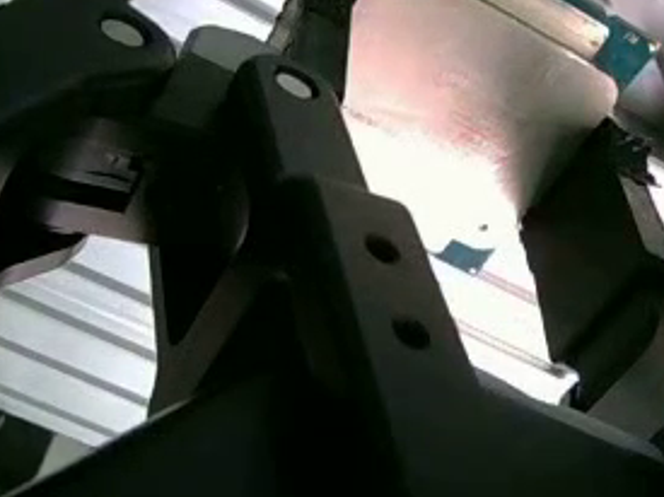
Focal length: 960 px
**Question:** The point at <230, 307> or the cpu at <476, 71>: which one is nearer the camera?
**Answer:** The point at <230, 307>

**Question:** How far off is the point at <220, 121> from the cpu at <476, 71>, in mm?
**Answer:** Around 49 mm

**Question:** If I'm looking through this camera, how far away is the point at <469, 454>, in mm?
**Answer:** Around 71 mm

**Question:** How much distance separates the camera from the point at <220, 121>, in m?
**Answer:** Around 0.107 m

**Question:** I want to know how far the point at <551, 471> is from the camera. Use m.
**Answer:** Around 0.081 m

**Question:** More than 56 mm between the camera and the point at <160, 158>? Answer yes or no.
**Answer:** Yes

